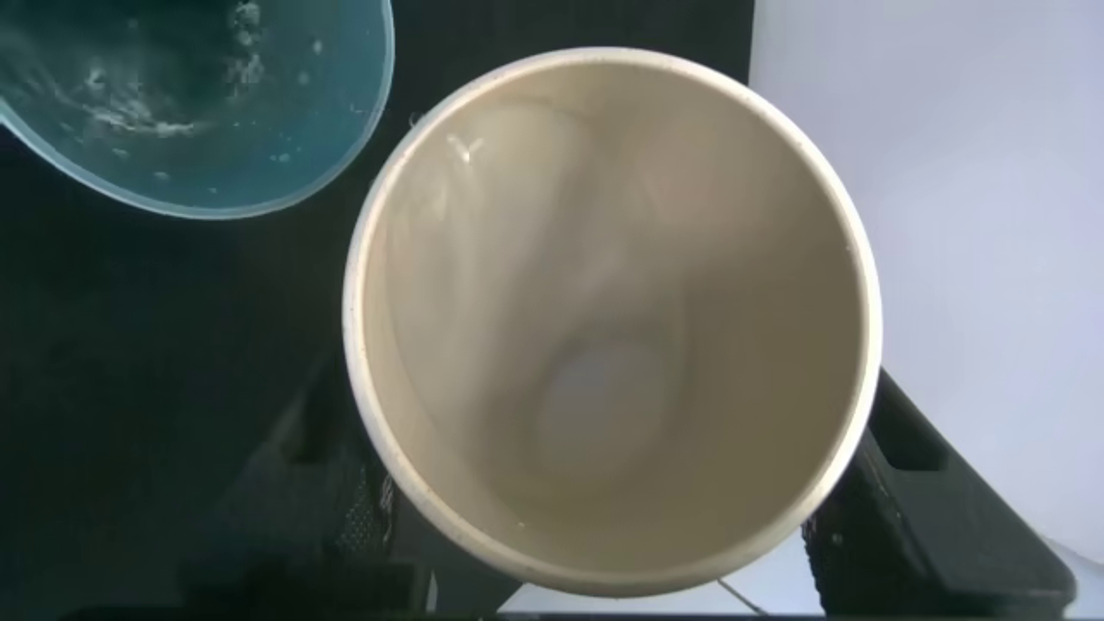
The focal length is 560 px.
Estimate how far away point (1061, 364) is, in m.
0.394
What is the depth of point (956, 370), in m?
0.443
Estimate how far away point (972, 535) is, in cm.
6.7
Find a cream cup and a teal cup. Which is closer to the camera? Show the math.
Cream cup: pixel (613, 311), depth: about 12.0 cm
Teal cup: pixel (207, 104), depth: about 17.4 cm
Comparison: 12.0 < 17.4
Answer: cream cup
